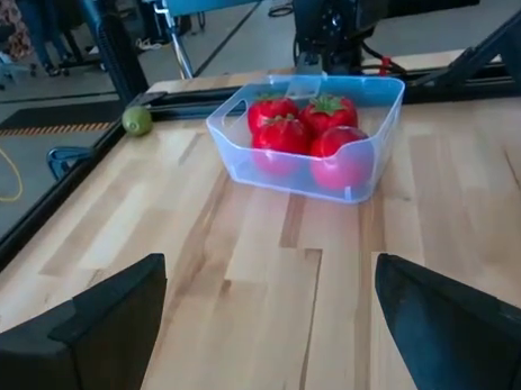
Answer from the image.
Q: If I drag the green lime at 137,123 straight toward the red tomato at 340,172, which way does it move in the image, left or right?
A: right
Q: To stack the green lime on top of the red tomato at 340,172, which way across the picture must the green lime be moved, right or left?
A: right
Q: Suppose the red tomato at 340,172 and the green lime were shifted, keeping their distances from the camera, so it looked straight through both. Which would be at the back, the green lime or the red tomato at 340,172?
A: the green lime
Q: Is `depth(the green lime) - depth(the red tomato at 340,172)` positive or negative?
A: positive
